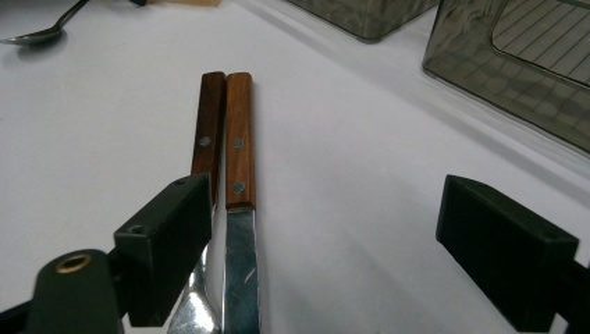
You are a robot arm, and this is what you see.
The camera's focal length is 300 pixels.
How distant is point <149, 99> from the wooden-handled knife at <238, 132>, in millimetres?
80 mm
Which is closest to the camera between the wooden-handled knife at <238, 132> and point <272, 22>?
The wooden-handled knife at <238, 132>
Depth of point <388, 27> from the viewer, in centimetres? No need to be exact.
22 cm
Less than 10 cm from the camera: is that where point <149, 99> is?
No
